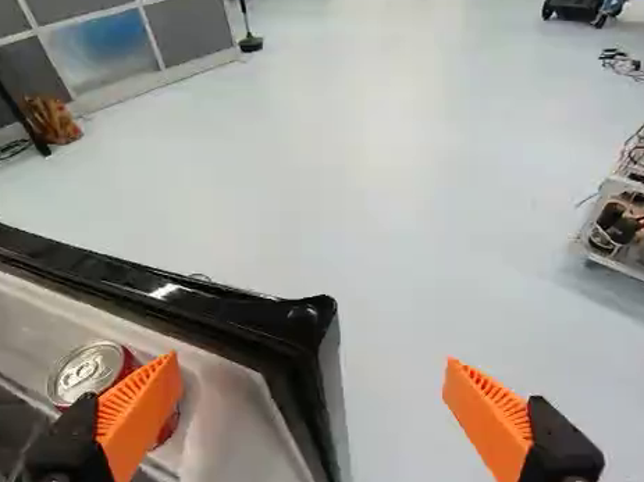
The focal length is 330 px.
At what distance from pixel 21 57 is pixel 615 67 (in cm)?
463.0

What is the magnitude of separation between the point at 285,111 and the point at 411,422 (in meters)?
2.434

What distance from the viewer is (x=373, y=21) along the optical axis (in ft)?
15.646

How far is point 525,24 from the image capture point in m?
3.926

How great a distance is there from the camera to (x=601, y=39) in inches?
129.91

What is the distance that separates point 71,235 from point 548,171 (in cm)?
245.4

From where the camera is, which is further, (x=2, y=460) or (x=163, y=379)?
(x=2, y=460)

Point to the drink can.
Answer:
[86, 370]

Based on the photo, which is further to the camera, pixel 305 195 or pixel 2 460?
pixel 305 195

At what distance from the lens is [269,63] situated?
3.794 metres

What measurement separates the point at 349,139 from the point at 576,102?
1.504 meters

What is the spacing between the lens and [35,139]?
100.62 inches

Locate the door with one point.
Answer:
(159, 291)

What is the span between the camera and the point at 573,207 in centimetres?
148.7

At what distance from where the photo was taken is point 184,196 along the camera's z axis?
6.277 ft

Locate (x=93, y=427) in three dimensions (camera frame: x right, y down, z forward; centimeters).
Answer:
(-8.0, 6.5, 10.6)

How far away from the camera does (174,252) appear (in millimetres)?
1531

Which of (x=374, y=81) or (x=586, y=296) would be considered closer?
(x=586, y=296)

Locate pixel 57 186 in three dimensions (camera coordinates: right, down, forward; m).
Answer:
(-1.706, -0.344, 2.167)
